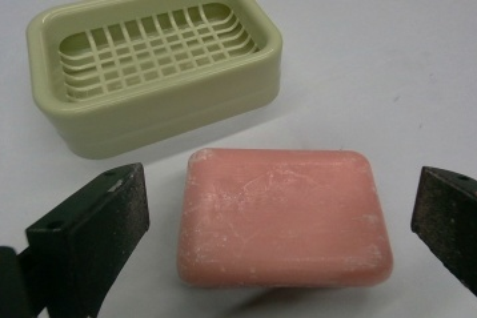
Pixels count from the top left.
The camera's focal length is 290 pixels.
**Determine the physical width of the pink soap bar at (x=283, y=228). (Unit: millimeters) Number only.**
50

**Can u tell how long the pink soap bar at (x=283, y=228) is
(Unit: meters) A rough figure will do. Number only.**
0.07

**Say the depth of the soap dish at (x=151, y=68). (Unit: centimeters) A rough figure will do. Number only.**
16

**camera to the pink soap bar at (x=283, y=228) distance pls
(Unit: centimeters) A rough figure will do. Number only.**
10

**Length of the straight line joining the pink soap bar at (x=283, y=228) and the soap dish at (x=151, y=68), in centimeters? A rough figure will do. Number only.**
11

